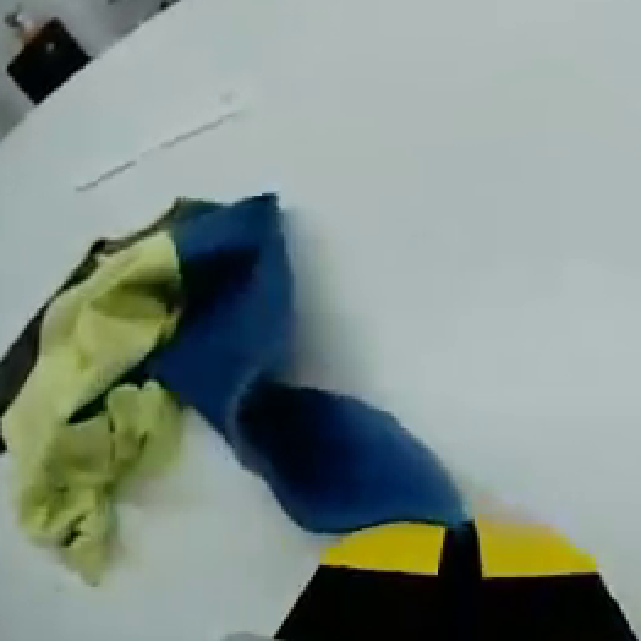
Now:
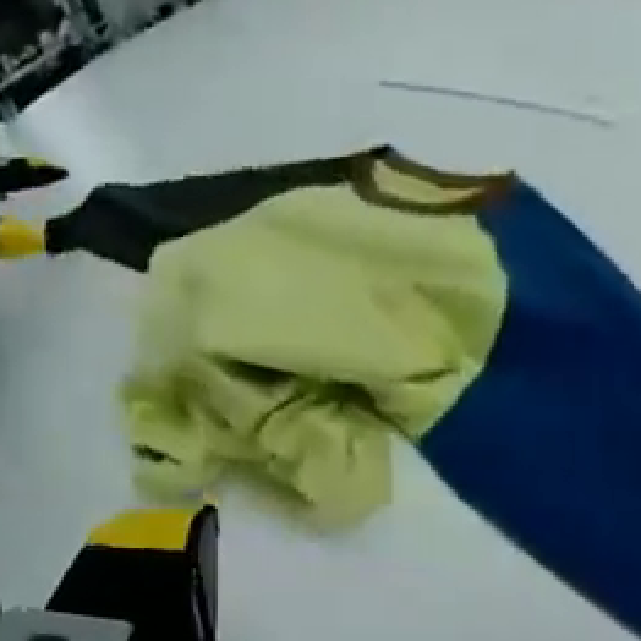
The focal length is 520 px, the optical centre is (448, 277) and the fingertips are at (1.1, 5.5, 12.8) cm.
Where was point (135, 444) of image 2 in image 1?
[55, 540]
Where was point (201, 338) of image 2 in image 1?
[49, 425]
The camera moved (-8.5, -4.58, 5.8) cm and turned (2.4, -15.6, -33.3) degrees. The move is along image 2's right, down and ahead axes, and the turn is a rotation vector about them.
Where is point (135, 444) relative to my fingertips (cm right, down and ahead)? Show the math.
In image 1: (55, 540)
Lens distortion: too large to triangulate
Depth by eye ≈ 25.1 cm
Right of the camera ≈ -18.1 cm
Down from the camera ≈ 9.7 cm
From the fingertips = (right, down, depth) - fingertips = (-18.1, 9.7, 25.1) - (1.1, 5.5, 12.8) = (-19.2, 4.2, 12.3) cm
Between the fingers? no
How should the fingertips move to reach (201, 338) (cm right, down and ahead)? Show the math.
In image 1: (49, 425)
Lens distortion: too large to triangulate
Depth by eye ≈ 23.6 cm
Right of the camera ≈ -12.2 cm
Down from the camera ≈ 3.0 cm
From the fingertips = (right, down, depth) - fingertips = (-12.2, 3.0, 23.6) - (1.1, 5.5, 12.8) = (-13.3, -2.5, 10.8) cm
Between the fingers? no
